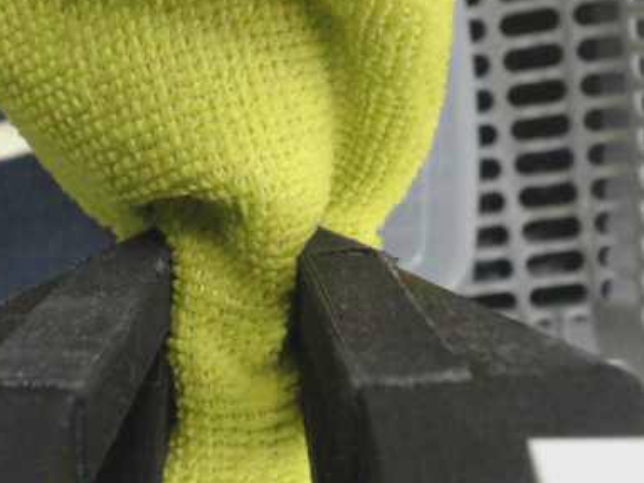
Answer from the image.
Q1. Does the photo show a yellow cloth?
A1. Yes.

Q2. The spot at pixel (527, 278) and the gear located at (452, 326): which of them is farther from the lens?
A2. Not found.

